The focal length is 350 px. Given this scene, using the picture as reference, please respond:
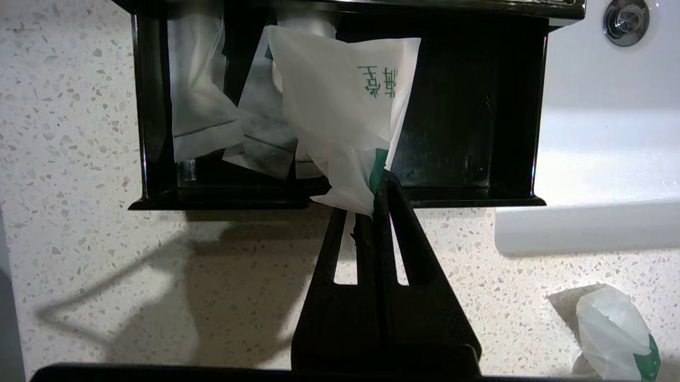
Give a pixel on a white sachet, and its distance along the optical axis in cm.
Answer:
[340,106], 10.1 cm

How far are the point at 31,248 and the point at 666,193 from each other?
0.612m

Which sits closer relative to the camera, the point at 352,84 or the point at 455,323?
the point at 455,323

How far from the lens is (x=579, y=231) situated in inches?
12.36

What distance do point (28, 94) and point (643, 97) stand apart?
1.879ft

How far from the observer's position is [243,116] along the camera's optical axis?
19.8 cm

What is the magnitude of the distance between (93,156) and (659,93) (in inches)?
22.22

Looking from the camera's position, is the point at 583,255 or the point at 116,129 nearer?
the point at 116,129

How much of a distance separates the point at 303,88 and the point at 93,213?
0.613 feet

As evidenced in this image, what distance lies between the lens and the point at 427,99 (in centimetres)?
21.3

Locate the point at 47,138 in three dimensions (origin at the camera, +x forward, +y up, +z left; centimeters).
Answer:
(20.5, 3.3, 17.5)

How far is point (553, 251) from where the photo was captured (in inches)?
10.32

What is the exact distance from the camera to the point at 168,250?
0.222 metres

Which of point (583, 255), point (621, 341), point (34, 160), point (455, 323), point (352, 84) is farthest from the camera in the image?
point (583, 255)

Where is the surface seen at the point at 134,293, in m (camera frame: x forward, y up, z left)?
(0.223, -0.065, 0.133)

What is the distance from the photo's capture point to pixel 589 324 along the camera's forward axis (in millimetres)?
234

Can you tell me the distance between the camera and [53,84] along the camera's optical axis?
20.3 cm

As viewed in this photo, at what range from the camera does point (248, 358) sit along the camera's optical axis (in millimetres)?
238
